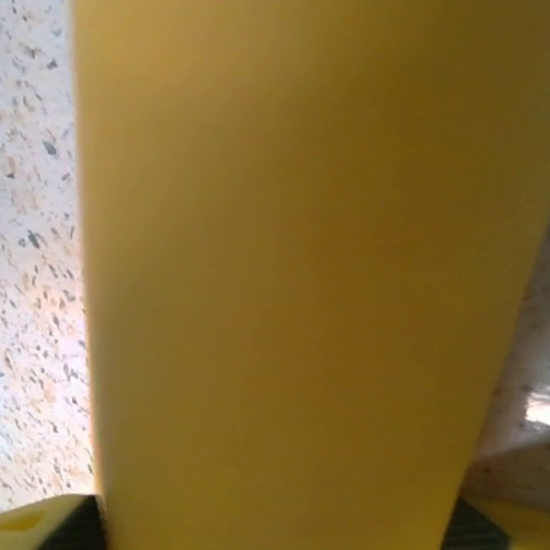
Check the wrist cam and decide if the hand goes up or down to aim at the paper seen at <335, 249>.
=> Up.
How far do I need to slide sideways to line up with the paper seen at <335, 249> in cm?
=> 0.6 centimetres right.
